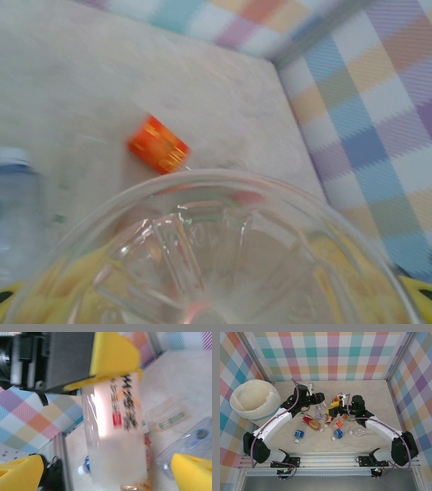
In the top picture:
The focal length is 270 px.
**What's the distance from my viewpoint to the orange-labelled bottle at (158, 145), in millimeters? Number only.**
355

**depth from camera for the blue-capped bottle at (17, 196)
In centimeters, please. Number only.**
27.5

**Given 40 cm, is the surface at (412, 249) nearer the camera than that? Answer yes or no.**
no

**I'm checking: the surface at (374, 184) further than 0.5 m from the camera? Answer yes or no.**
yes

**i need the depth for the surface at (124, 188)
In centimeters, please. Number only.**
36.3

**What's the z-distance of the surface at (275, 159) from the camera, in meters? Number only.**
0.615

